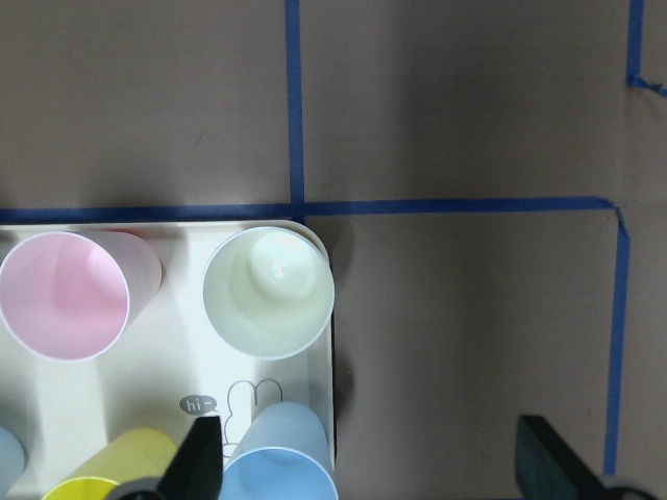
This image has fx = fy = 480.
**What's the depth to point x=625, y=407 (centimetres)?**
About 36.6 centimetres.

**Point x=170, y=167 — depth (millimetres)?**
About 336 millimetres.

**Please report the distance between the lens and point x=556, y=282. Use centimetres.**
About 35.2 centimetres.

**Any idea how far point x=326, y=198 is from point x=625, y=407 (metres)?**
About 0.278 metres.

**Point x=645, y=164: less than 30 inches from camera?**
Yes.

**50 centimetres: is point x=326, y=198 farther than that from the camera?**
No.

